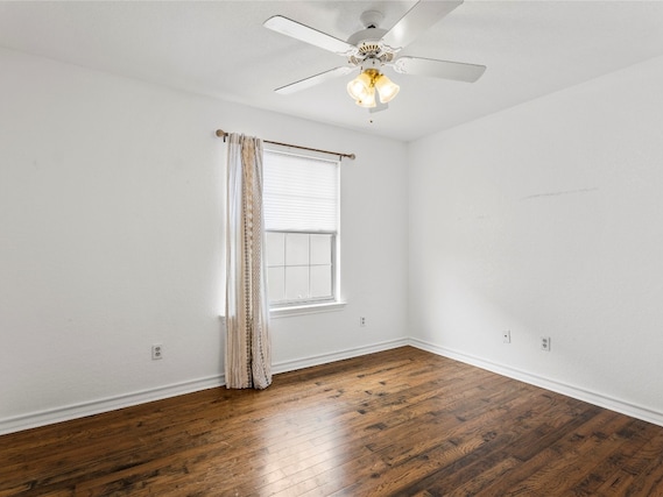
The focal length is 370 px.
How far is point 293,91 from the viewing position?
7.88 ft

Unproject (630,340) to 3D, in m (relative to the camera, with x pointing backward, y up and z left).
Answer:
(-2.72, -0.69, -2.23)

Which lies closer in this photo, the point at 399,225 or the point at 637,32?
the point at 637,32

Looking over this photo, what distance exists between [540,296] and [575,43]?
6.58ft

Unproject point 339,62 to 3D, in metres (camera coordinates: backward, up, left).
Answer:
(-2.67, 1.36, -0.06)

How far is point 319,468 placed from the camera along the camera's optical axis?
2.08 meters

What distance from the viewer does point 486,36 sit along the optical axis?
2304mm

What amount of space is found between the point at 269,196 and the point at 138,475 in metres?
2.42

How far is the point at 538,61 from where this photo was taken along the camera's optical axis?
2.62 meters

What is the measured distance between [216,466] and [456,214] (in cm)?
327

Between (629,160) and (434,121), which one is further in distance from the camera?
(434,121)

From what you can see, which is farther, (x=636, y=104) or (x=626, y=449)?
(x=636, y=104)

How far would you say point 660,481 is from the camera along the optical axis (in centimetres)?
196

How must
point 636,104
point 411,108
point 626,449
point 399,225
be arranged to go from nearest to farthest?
point 626,449 < point 636,104 < point 411,108 < point 399,225

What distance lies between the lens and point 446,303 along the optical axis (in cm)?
418

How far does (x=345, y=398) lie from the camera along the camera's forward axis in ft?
9.89

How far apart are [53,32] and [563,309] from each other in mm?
4226

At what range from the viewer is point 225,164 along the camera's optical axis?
3.35 m

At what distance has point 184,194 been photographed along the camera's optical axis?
3163 mm

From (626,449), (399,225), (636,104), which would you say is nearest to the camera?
(626,449)

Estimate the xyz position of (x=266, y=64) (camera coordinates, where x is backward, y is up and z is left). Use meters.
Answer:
(-2.67, 1.34, 0.47)

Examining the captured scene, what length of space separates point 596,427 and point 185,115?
3951 mm

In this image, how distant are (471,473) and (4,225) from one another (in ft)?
10.9
